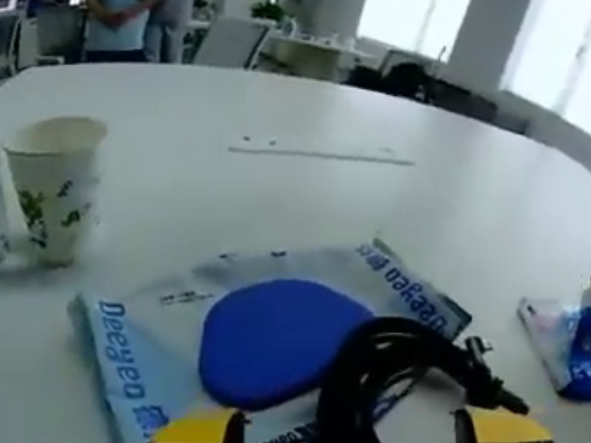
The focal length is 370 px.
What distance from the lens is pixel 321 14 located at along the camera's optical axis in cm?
491.4

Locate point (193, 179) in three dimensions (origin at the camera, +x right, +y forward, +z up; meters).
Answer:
(-0.100, 0.353, 0.042)

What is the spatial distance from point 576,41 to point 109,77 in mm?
2871

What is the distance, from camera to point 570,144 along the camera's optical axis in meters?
2.011

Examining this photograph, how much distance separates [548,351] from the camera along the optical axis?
22.5cm

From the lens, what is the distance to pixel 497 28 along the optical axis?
8.135 ft

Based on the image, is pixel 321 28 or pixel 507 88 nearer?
pixel 507 88

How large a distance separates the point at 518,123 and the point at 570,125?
410mm

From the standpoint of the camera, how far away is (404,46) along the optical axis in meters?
3.570

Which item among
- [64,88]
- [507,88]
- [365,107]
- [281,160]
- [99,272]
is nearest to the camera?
[99,272]

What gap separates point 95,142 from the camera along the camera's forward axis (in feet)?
0.653

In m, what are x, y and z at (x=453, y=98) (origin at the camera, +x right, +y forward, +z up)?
(1.177, 2.551, 0.967)

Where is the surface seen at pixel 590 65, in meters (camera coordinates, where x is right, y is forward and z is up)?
(1.995, 1.815, 1.176)

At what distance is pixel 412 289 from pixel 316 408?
0.115 metres

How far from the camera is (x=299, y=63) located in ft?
12.890

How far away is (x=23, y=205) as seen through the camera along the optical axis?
0.603 feet

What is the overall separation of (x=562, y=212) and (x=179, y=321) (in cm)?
69.6

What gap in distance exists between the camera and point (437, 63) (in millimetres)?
3119

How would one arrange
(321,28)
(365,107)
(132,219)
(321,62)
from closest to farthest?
1. (132,219)
2. (365,107)
3. (321,62)
4. (321,28)

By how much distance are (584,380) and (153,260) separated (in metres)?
0.327

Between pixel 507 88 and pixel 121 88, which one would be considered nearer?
pixel 121 88

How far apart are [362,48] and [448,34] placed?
1.327m

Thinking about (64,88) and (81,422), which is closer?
(81,422)
